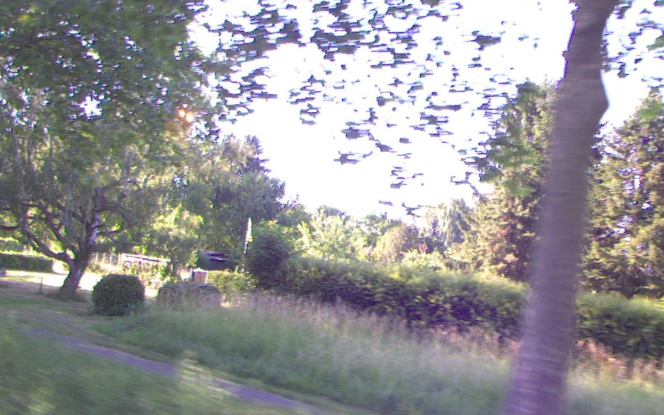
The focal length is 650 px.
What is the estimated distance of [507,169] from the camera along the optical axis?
9.57 meters

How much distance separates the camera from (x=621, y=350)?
17177mm

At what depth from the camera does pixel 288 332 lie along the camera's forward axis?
1929 centimetres

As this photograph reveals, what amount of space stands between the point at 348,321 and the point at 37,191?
525 inches

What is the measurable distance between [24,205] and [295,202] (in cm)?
4439

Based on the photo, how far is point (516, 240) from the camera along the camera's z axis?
4057 cm

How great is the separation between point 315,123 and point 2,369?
5335 millimetres

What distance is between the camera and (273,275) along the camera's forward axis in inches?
1106

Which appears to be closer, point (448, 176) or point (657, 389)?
point (448, 176)

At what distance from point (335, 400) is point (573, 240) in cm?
904

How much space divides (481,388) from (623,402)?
309 centimetres

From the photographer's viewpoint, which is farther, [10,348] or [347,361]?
[347,361]

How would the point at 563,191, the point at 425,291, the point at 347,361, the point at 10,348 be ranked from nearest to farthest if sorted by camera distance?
1. the point at 563,191
2. the point at 10,348
3. the point at 347,361
4. the point at 425,291

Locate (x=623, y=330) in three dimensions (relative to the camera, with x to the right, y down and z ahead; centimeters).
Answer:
(819, 328, 1718)

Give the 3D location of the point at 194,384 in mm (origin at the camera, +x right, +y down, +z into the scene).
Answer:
(-2815, 3534, 13797)

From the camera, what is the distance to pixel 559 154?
549 cm

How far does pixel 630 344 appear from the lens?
16801 millimetres

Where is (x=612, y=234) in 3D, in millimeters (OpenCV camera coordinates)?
(17686, 1496, 39225)

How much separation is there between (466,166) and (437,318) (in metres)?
12.9

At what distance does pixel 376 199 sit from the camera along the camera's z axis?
9188 millimetres

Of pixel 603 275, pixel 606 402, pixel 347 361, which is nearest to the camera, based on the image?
pixel 606 402

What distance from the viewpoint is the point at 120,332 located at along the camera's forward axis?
1992 centimetres

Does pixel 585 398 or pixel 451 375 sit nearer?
pixel 585 398
